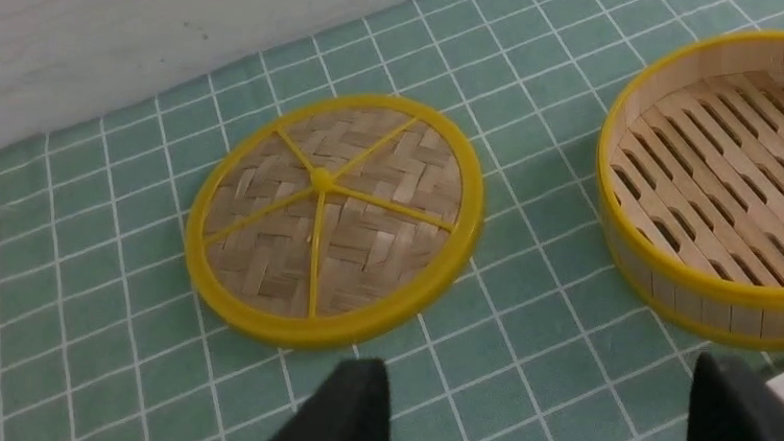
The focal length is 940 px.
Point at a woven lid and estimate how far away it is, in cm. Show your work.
Location: (337, 214)
Opposite edges: (194, 279), (477, 166)
Apparent size = √((477 - 194)² + (279 - 166)²) = 305 px
Real size ≈ 22.5 cm
Depth = focal length × real size / apparent size = 940 × 22.5 / 305 = 69.3 cm
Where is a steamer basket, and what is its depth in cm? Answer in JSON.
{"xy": [778, 159], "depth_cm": 66.8}
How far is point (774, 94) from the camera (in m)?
0.704
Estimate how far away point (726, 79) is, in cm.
71.5
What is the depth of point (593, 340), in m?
0.635
